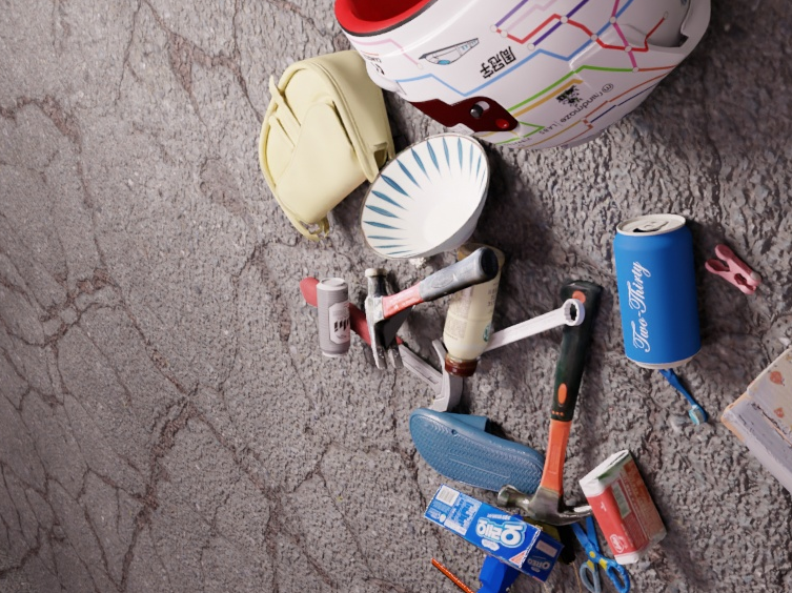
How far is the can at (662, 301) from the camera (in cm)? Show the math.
Opposite edges: (652, 214), (665, 368)
Physical size ≈ 15.9 cm
Size in the image = √((665 - 652)² + (368 - 214)²) = 155 px
Focal length ≈ 970 px
Distance = focal length × physical size / size in the image = 970 × 15.9 / 155 = 99.5 cm
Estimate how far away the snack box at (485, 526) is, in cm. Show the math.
Opposite edges: (430, 501), (555, 563)
Physical size ≈ 18.6 cm
Size in the image = √((555 - 430)² + (563 - 501)²) = 140 px
Distance = focal length × physical size / size in the image = 970 × 18.6 / 140 = 128.9 cm
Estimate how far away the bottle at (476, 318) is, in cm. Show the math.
Opposite edges: (483, 246), (459, 376)
Physical size ≈ 16.2 cm
Size in the image = √((483 - 459)² + (376 - 246)²) = 132 px
Distance = focal length × physical size / size in the image = 970 × 16.2 / 132 = 119.0 cm
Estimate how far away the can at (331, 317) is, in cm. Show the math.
Opposite edges: (331, 277), (337, 357)
Physical size ≈ 11.3 cm
Size in the image = √((337 - 331)² + (357 - 277)²) = 80 px
Distance = focal length × physical size / size in the image = 970 × 11.3 / 80 = 137.0 cm
